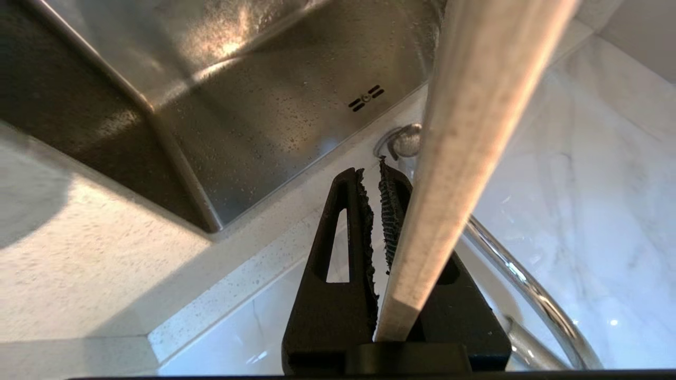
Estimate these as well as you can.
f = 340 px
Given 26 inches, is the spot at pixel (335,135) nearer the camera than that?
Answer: yes
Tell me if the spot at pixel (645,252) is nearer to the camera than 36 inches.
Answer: yes
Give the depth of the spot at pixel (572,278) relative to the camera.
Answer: 16.9 inches
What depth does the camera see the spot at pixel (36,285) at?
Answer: 9.7 inches
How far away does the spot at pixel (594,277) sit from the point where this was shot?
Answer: 16.9 inches
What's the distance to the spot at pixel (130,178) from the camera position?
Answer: 11.3 inches
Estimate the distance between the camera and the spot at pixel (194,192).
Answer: 15.9 inches
